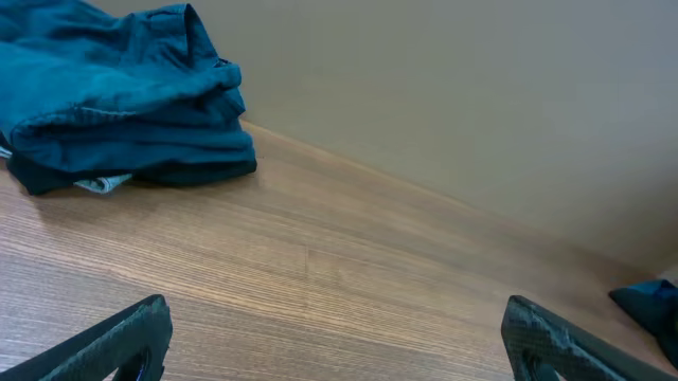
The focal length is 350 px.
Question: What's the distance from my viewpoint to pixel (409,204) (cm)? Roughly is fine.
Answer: 59cm

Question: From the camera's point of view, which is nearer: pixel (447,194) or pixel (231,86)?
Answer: pixel (231,86)

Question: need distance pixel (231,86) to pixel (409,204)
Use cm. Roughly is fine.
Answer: 35cm

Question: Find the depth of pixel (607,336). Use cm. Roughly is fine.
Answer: 51cm

